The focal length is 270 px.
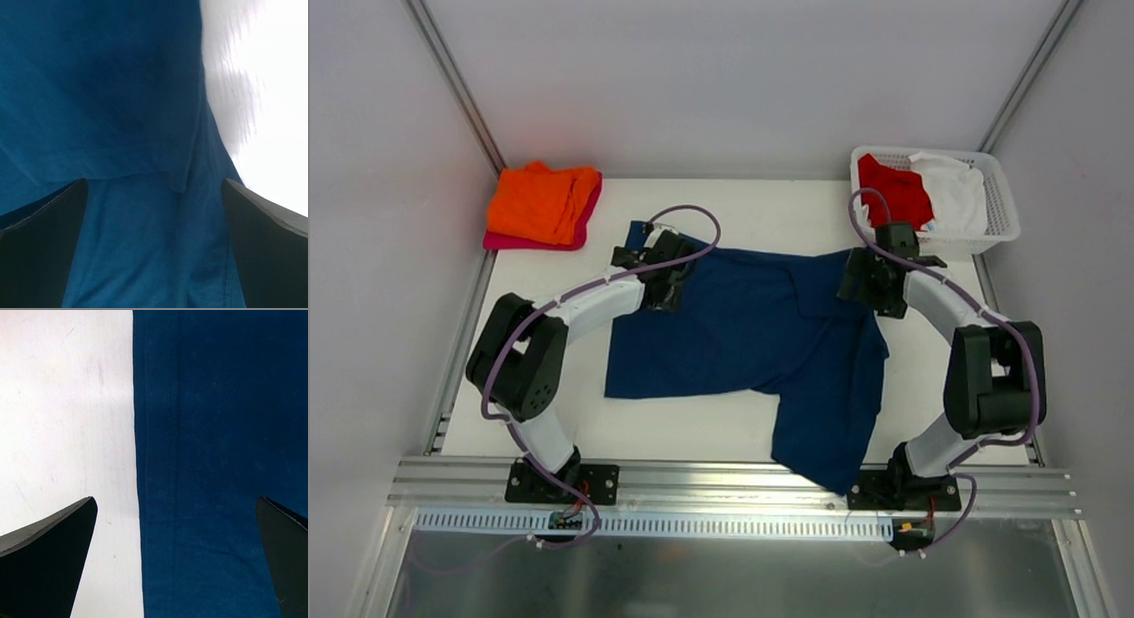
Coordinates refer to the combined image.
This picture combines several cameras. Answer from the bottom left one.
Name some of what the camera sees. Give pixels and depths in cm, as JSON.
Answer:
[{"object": "shirt", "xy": [260, 440], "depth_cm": 17.6}]

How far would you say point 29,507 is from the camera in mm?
294

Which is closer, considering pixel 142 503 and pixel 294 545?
pixel 294 545

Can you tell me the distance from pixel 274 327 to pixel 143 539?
0.605 ft

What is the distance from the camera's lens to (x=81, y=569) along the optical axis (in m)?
0.13

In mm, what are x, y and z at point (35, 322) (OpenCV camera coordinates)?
(-101, -121, 245)

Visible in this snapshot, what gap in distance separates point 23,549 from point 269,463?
0.494ft

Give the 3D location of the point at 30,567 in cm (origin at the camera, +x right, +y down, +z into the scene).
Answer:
(-3.8, 3.2, 8.7)

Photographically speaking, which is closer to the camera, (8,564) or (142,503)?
(8,564)

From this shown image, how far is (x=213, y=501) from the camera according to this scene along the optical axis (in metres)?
0.20

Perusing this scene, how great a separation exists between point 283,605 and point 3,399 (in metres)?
0.29

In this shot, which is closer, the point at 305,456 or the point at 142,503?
the point at 305,456

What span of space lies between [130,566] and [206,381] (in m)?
0.17

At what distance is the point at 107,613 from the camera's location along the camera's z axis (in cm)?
27.4

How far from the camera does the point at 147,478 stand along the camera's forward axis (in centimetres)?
22.2

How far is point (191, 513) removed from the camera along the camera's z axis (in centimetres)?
20.9

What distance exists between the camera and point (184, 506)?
0.21m

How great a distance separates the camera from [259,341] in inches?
6.52
